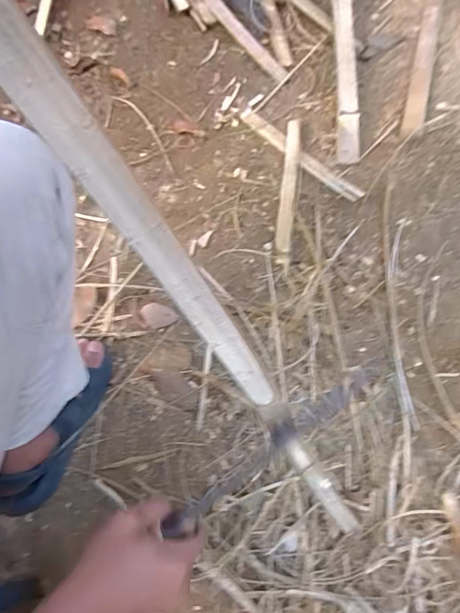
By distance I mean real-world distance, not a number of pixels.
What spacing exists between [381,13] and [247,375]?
3.421 ft

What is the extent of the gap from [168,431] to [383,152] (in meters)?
0.682

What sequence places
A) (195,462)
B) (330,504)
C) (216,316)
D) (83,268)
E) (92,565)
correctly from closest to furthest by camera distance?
1. (216,316)
2. (92,565)
3. (330,504)
4. (195,462)
5. (83,268)

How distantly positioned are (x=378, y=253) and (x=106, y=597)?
2.170 feet

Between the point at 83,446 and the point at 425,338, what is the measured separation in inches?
23.13

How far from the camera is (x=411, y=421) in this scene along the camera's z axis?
593 mm

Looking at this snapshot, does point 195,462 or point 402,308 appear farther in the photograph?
point 402,308

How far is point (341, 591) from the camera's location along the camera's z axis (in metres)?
0.508

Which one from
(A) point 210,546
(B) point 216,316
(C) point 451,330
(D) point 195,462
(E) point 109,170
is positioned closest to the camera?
(E) point 109,170

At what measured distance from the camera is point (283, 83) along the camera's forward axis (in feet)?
3.015

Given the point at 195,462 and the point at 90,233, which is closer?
the point at 195,462

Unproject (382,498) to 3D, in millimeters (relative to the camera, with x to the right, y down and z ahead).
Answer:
(222, 280, 547)

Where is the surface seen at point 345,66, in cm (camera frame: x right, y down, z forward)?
(23.9, -49.1, 86.3)

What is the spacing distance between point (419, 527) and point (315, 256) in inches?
18.41

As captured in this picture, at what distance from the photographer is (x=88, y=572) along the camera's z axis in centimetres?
29.3

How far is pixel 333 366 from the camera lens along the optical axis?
650 millimetres

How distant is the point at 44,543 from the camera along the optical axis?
0.558m

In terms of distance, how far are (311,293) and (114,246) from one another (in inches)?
14.68

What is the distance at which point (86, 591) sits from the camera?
11.23 inches

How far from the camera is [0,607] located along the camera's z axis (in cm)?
35.9

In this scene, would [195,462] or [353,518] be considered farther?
[195,462]

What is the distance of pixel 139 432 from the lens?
624 mm

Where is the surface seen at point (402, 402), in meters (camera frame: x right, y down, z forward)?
(0.264, 0.149, 0.591)
